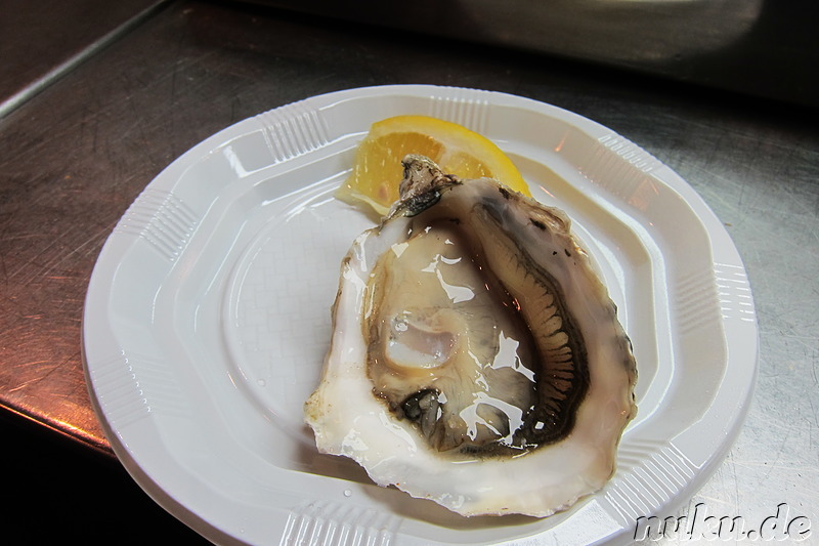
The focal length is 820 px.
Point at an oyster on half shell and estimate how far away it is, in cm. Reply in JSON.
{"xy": [474, 352], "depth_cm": 21.7}
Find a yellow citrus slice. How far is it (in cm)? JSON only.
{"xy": [424, 142], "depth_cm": 26.4}
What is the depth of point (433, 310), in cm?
22.3
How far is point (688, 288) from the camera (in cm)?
24.3
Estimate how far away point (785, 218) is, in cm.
30.5
